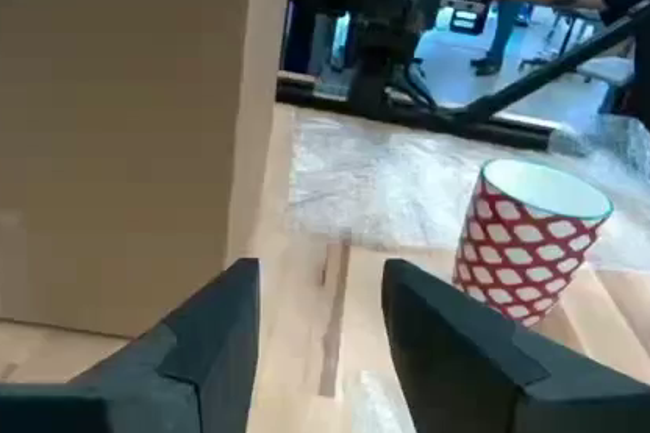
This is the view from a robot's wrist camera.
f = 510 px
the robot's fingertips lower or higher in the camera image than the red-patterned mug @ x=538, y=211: lower
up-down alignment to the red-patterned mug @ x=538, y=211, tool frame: down 6.1 cm
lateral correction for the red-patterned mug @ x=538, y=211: right
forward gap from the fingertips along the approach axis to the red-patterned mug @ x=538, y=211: 19.3 cm
